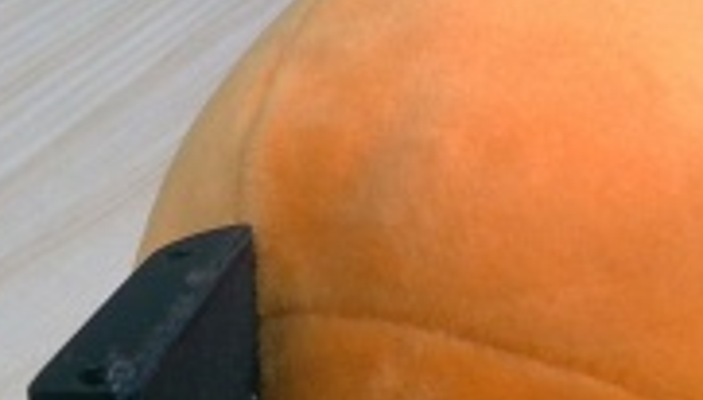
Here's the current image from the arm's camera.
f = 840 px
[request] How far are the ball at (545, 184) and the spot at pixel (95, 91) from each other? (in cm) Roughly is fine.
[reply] ~19 cm
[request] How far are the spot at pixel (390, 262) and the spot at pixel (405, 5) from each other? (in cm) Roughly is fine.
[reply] ~3 cm
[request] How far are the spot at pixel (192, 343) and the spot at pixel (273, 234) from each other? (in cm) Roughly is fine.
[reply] ~2 cm
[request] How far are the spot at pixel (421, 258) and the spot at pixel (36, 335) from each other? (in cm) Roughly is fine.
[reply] ~13 cm
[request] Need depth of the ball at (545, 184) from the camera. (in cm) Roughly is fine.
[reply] 8 cm.
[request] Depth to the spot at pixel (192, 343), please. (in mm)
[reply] Approximately 73 mm.
